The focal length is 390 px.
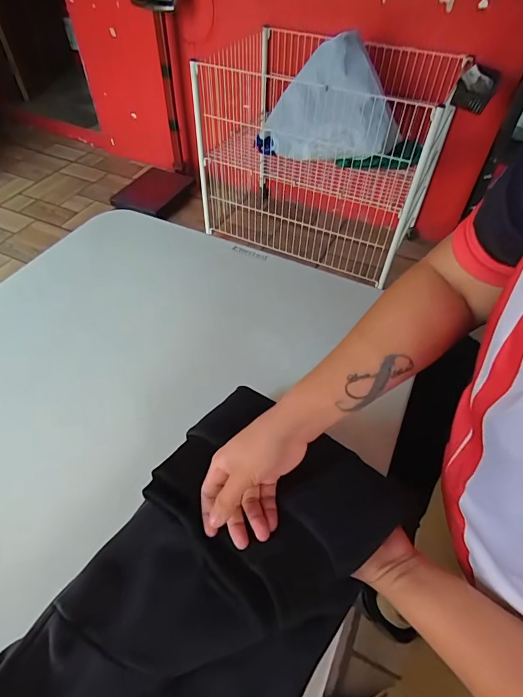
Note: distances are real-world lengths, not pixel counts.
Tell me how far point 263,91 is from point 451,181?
956 millimetres

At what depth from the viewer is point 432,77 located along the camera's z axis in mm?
1553

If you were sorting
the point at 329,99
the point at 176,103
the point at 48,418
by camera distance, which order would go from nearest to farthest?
the point at 48,418
the point at 329,99
the point at 176,103

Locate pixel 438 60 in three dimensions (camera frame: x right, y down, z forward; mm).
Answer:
(679, -1101, 1506)

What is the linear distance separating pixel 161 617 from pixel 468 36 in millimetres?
1960

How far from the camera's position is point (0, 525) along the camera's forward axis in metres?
0.689

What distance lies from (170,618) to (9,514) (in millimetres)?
487

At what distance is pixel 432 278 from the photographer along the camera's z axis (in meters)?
0.370

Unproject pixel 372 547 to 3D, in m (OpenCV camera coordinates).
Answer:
(0.104, 0.186, 0.369)

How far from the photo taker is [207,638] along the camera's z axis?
0.366 metres

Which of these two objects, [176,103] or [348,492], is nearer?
[348,492]

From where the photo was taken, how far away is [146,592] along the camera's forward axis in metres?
0.387

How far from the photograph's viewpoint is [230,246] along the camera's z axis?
81.8cm

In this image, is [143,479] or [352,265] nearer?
[143,479]

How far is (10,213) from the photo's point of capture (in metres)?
2.167

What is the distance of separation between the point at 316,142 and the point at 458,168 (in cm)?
73.3

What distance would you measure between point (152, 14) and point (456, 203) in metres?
1.573

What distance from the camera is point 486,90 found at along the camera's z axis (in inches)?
54.26

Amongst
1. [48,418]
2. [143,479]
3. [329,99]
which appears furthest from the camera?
[329,99]

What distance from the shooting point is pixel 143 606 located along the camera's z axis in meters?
0.378

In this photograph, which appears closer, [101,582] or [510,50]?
[101,582]

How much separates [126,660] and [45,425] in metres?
0.493

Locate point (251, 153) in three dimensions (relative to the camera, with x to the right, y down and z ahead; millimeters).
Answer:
(-43, -816, 1645)
